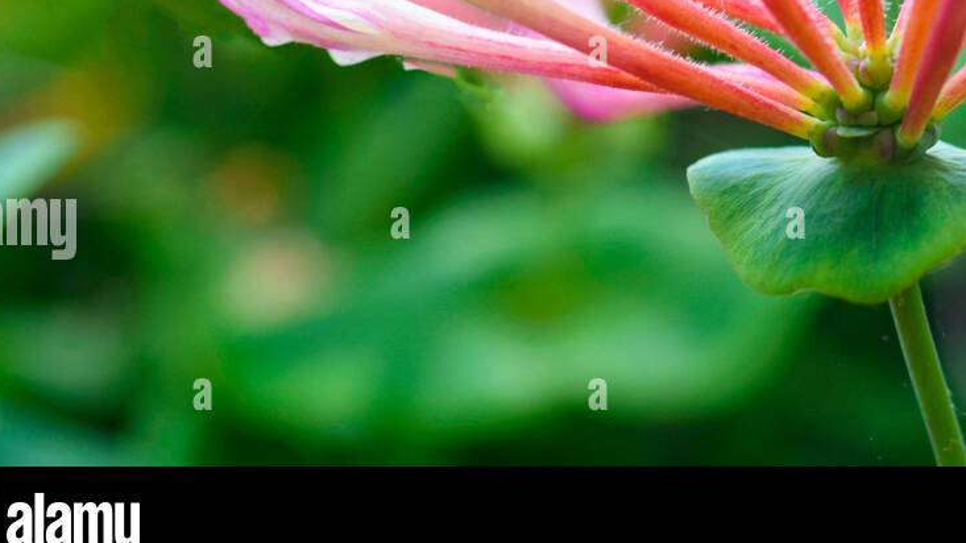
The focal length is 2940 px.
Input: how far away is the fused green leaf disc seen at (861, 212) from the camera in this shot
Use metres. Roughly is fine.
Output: The distance between the lens and the fused green leaf disc seen at (861, 212) is 0.17 metres.
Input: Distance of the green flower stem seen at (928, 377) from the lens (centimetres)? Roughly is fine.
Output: Relative to the camera, the green flower stem seen at (928, 377) sits at a depth of 17 centimetres.
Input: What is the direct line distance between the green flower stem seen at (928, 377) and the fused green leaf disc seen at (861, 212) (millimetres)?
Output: The Euclidean distance from the green flower stem seen at (928, 377) to the fused green leaf disc seen at (861, 212) measures 11 millimetres.
